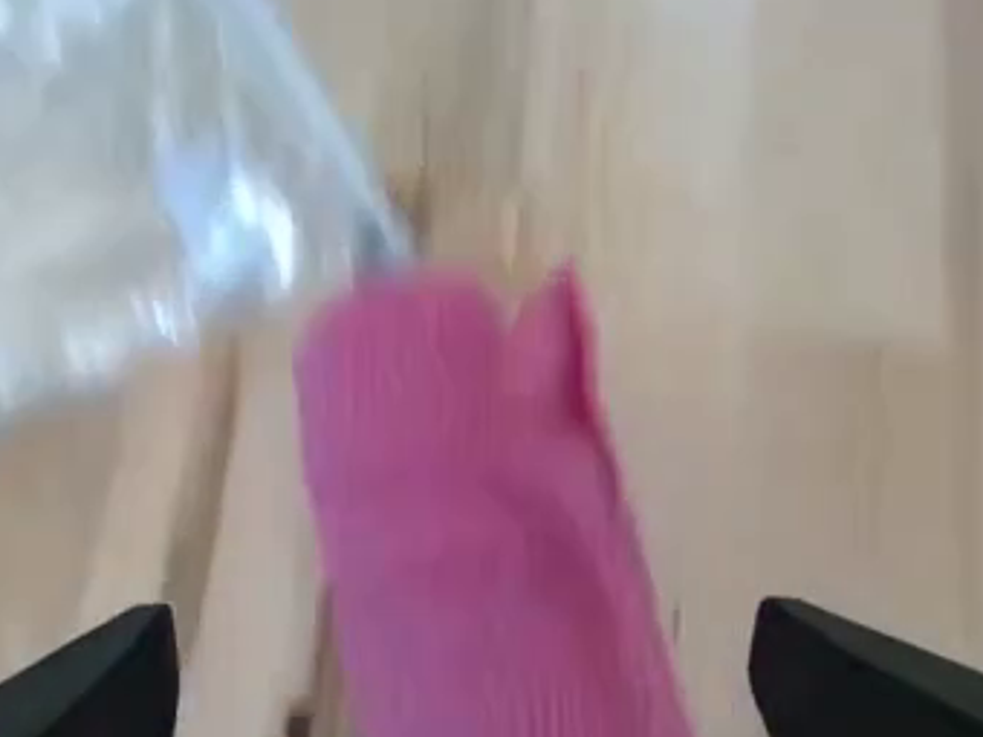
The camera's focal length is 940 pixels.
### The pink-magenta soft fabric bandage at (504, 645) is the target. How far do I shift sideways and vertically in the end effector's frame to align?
Move the gripper 0.4 inches right and 0.8 inches down.

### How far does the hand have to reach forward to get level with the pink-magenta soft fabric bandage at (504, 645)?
Still 1.4 inches.

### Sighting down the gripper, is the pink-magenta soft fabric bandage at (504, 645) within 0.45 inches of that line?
No.

